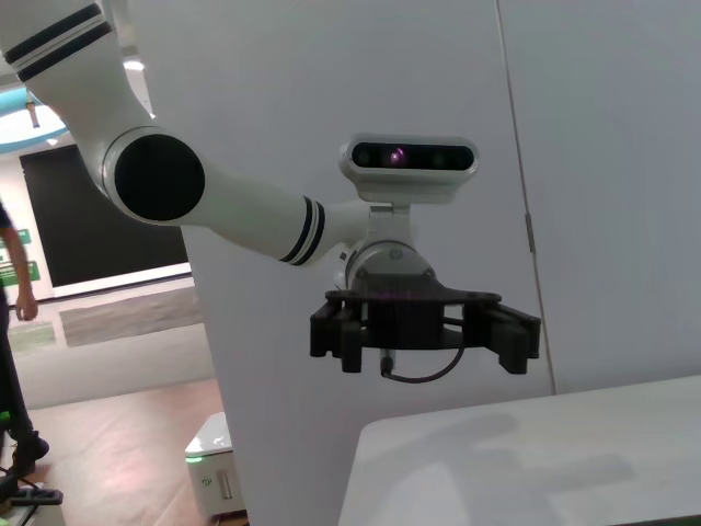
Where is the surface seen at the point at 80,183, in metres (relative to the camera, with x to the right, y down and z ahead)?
(-1.792, -0.526, 4.317)

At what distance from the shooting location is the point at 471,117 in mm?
721

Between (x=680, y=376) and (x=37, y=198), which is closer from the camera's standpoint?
(x=680, y=376)

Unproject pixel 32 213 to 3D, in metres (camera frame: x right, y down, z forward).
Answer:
(-2.146, -0.342, 4.410)

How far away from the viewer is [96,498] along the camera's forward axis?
237.2 centimetres

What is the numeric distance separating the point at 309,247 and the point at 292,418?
1.089ft

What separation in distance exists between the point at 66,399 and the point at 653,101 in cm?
366.2

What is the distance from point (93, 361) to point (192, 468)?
2.215 metres

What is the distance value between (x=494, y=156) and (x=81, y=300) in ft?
14.697

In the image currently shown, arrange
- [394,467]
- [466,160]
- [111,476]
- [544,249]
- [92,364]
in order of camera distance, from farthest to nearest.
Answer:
[92,364] > [111,476] > [544,249] > [394,467] > [466,160]

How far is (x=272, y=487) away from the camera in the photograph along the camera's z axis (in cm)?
80.8

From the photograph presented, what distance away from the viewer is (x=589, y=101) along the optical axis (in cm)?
70.5

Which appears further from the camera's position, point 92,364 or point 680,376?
point 92,364

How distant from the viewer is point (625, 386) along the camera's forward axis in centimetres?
72.5

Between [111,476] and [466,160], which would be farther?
[111,476]

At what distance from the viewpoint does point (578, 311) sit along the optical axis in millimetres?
741

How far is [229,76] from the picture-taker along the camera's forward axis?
74.7 cm

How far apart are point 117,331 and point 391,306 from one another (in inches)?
165.10

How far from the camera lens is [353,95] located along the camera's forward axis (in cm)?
73.2

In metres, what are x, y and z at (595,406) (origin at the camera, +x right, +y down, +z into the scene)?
(0.242, 0.144, 0.681)

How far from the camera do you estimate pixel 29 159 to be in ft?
14.233

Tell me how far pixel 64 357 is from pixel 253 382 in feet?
12.170

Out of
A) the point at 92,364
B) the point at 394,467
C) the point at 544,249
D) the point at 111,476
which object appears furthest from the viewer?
the point at 92,364
